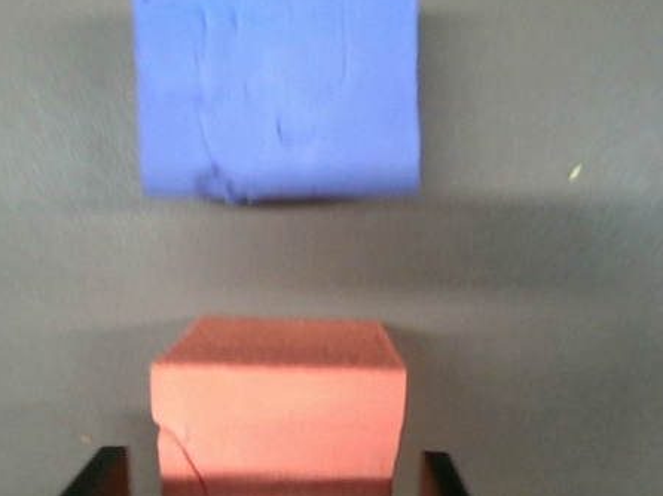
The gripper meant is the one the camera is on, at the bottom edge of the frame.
**Question:** Could you tell me the side and height adjustment to line the gripper up with the orange block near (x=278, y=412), in mm?
**Answer:** 3 millimeters right / 34 millimeters up

**Question:** Sideways distance, fingertips to the purple-blue cube, in mm?
**Answer:** 4 millimeters right

**Question:** Estimate the distance between the camera and the purple-blue cube. Measure in mm.
**Answer:** 119 millimeters

